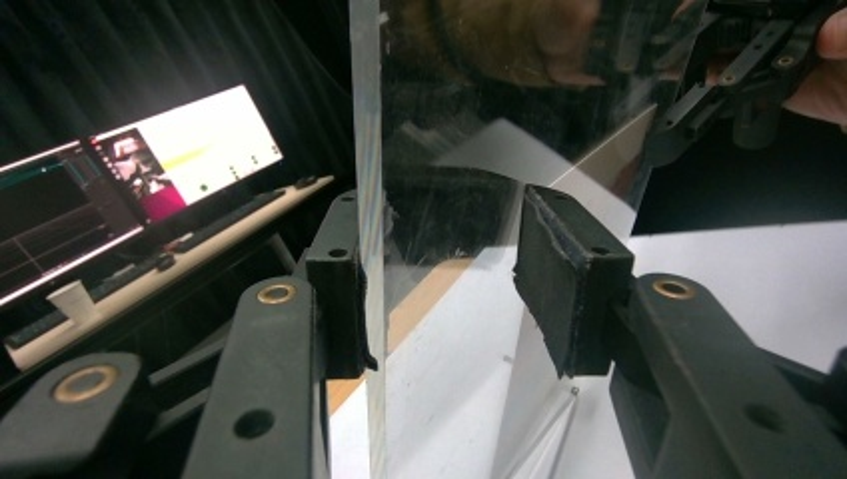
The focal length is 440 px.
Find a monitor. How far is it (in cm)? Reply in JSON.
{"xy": [66, 214], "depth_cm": 142.4}
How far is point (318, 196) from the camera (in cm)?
144.1
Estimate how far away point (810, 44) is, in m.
0.20
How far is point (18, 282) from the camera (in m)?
1.34
